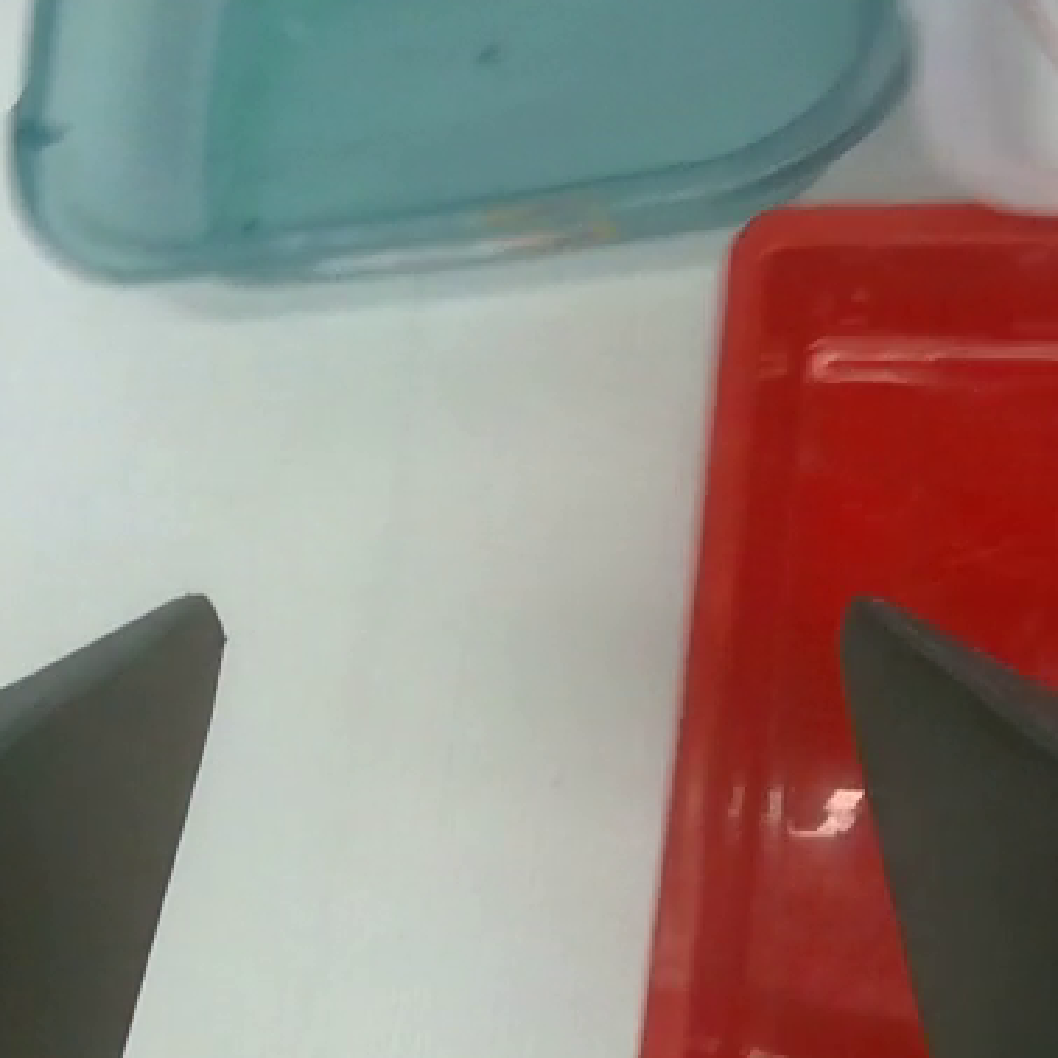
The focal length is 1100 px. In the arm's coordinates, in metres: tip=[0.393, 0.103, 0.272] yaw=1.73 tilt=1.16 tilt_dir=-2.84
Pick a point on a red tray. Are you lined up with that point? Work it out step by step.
Red tray: at (1031, 524)
Spot straight below the gripper: (740, 726)
Gap right in the image ≈ 0.095 m
Gap up in the image ≈ 0.068 m
Image right, in the arm's axes = (cos(yaw), sin(yaw)) = (cos(1.73), sin(1.73)) = (-0.159, 0.987)
Image up, in the arm's axes = (-sin(yaw), cos(yaw)) = (-0.987, -0.159)
Move = gap right × image right + gap up × image up = 0.095 × (-0.159, 0.987) + 0.068 × (-0.987, -0.159) = (-0.082, 0.083) m
New position = tip + move = (0.393, 0.103) + (-0.082, 0.083) = (0.311, 0.186) m
Length of the move = √((-0.082)² + 0.083²) = 0.117 m
Lined up (within 0.02 m)? 0.117 ≥ 0.02, so no
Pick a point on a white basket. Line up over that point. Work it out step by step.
White basket: at (975, 104)
Spot straight below the gripper: (740, 726)
Gap right in the image ≈ 0.083 m
Gap up in the image ≈ 0.171 m
Image right, in the arm's axes = (cos(yaw), sin(yaw)) = (cos(1.73), sin(1.73)) = (-0.159, 0.987)
Image up, in the arm's axes = (-sin(yaw), cos(yaw)) = (-0.987, -0.159)
Move = gap right × image right + gap up × image up = 0.083 × (-0.159, 0.987) + 0.171 × (-0.987, -0.159) = (-0.182, 0.055) m
New position = tip + move = (0.393, 0.103) + (-0.182, 0.055) = (0.211, 0.158) m
Length of the move = √((-0.182)² + 0.055²) = 0.190 m
Lined up to begin with (within 0.02 m)? 0.190 ≥ 0.02, so no
